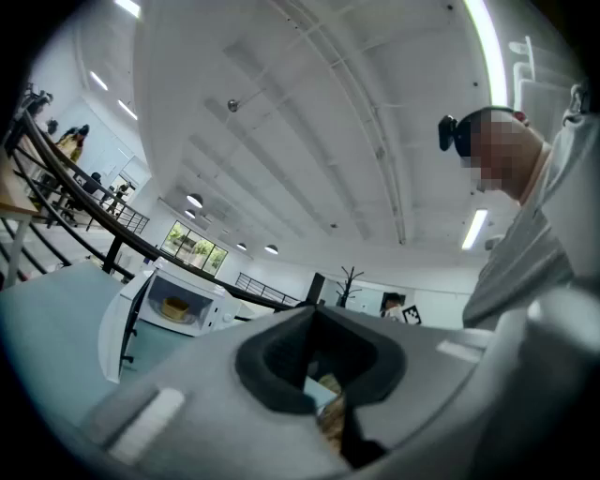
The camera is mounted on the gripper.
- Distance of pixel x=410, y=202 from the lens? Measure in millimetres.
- 2502 millimetres.
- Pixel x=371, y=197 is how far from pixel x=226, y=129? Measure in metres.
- Roughly 3.93 metres in a straight line.
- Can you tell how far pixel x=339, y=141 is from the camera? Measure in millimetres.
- It's about 2280 millimetres away.
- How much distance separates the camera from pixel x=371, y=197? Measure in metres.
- I'd estimate 3.15 metres.
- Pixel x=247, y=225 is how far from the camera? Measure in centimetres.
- It's 683 centimetres away.
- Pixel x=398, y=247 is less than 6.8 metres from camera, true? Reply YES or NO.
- YES
